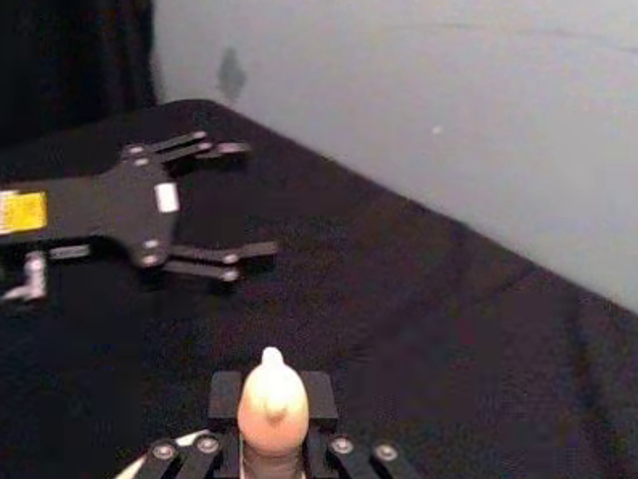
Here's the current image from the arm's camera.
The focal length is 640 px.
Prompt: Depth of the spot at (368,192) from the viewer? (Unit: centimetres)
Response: That's 61.6 cm.

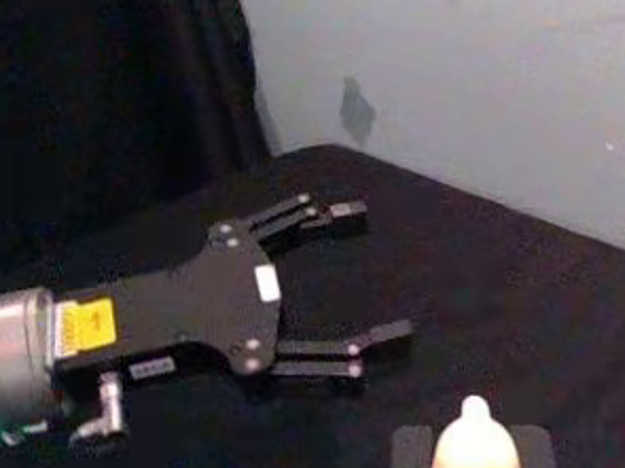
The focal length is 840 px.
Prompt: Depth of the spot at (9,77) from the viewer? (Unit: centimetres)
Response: That's 91.6 cm.

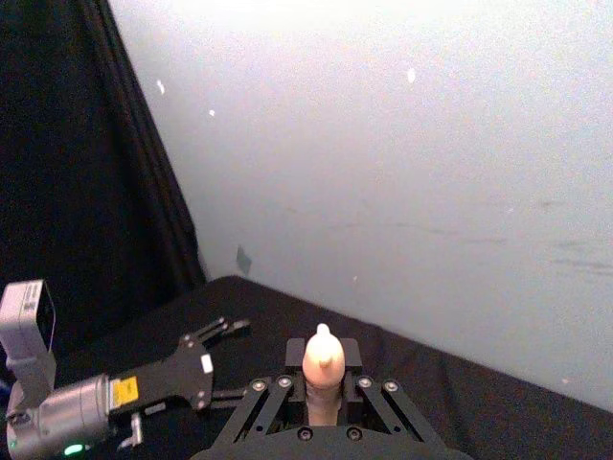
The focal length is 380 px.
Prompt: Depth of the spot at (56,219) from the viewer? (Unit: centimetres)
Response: That's 81.9 cm.

